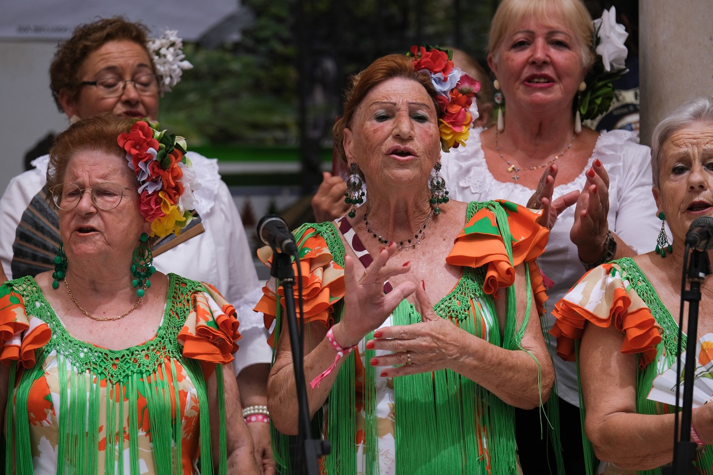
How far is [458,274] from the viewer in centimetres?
584

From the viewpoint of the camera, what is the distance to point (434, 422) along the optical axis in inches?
221

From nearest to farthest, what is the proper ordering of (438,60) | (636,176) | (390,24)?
(438,60)
(636,176)
(390,24)

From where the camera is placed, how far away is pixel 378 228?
20.2 feet

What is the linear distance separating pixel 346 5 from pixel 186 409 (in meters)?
10.2

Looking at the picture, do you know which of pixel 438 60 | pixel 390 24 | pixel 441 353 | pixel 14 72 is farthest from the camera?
pixel 390 24

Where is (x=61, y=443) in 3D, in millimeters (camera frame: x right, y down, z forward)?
(-863, 602, 5281)

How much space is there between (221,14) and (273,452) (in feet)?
25.3

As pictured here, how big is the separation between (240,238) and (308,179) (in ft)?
22.7

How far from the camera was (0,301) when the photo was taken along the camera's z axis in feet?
17.9

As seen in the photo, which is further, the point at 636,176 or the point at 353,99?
the point at 636,176

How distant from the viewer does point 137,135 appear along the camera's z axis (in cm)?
569

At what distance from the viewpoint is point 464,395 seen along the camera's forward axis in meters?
5.68

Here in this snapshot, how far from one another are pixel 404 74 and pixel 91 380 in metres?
1.60

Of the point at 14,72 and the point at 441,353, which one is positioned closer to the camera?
the point at 441,353

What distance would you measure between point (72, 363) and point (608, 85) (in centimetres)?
315

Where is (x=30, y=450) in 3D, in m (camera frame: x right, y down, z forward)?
(-0.95, 0.62, 5.27)

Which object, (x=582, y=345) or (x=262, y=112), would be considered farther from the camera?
(x=262, y=112)

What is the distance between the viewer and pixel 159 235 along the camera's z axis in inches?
233

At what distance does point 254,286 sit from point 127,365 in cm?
230

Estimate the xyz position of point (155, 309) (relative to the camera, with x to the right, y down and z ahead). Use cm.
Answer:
(-64, 23, 577)

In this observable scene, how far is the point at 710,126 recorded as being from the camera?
5750 millimetres

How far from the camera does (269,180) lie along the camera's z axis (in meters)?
14.8
